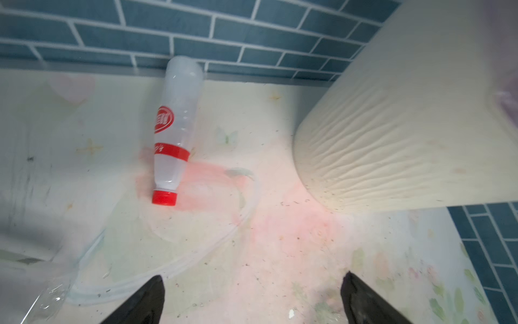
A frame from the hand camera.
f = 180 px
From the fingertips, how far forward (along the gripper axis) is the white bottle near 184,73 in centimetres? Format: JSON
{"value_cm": 24.0}
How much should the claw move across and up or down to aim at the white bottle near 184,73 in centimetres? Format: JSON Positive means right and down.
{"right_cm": -10.2, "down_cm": -9.0}
